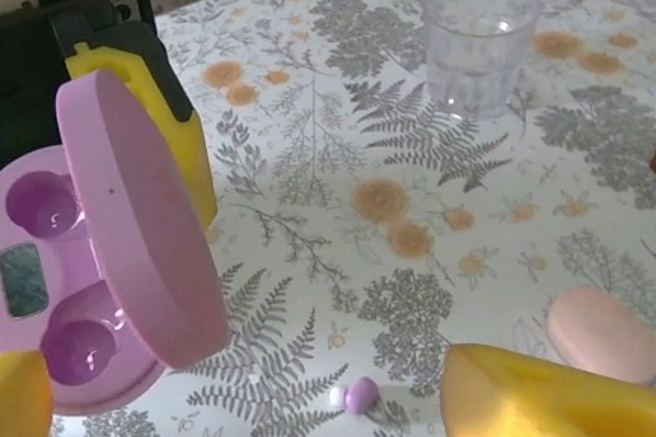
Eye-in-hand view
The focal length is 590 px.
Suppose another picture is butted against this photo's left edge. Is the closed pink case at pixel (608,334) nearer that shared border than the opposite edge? no
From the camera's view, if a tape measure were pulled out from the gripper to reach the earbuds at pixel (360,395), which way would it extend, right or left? right
